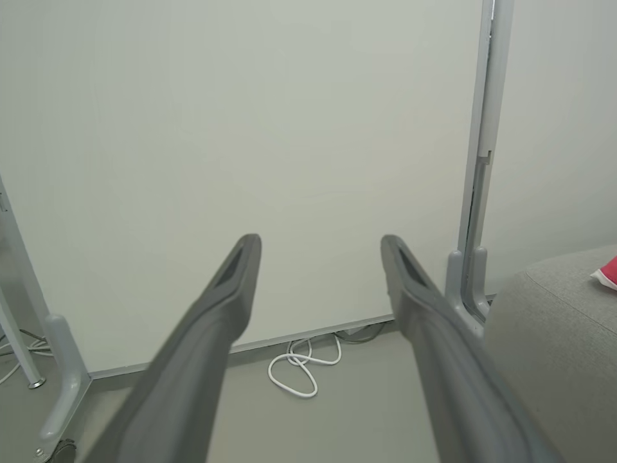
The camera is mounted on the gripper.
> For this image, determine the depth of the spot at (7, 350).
About 96cm.
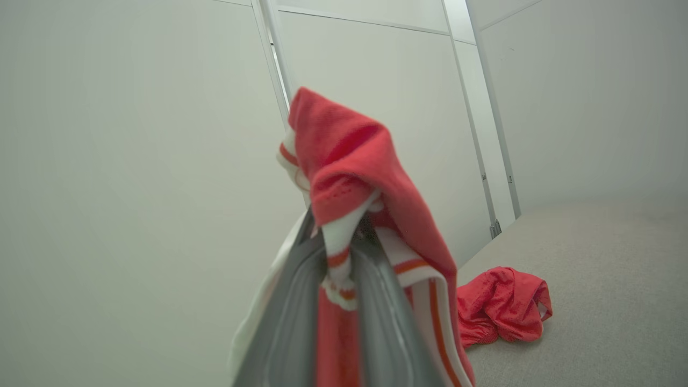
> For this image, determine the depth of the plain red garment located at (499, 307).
About 44cm.
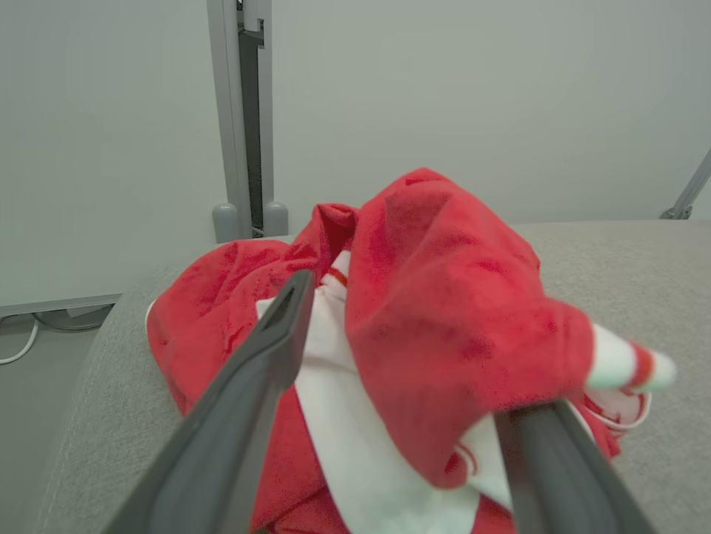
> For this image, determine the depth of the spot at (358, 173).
About 63cm.
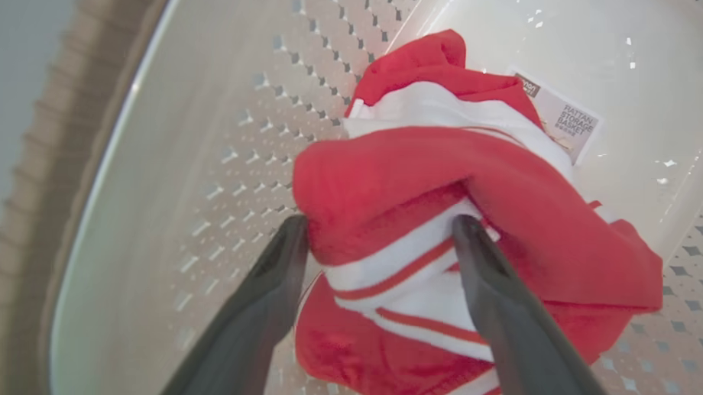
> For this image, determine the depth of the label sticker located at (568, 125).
About 20cm.
